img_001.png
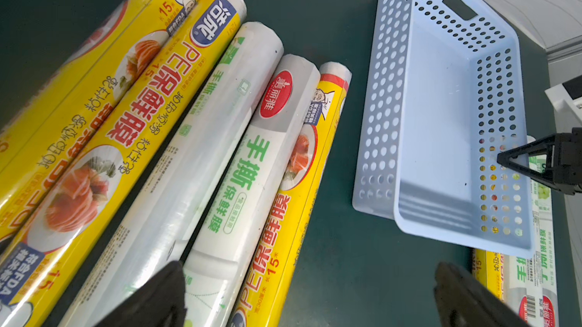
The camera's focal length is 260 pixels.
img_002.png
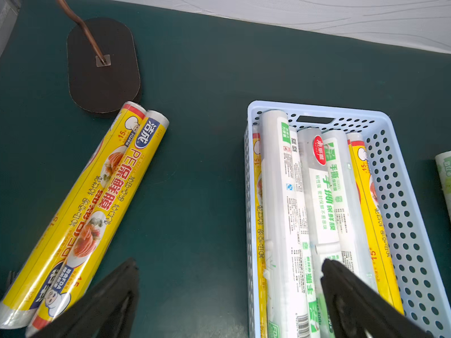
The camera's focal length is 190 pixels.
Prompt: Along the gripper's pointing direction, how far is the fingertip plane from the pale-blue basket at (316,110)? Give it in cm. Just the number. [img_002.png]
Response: 26.0

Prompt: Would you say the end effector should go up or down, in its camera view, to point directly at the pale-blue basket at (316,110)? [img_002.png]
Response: up

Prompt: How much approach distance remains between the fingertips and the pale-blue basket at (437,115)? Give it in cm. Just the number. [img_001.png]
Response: 32.5

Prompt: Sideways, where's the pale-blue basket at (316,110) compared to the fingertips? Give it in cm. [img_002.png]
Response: 14.1 to the right

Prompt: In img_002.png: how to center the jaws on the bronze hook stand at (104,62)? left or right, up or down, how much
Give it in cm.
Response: 24.2 to the left, 8.4 up

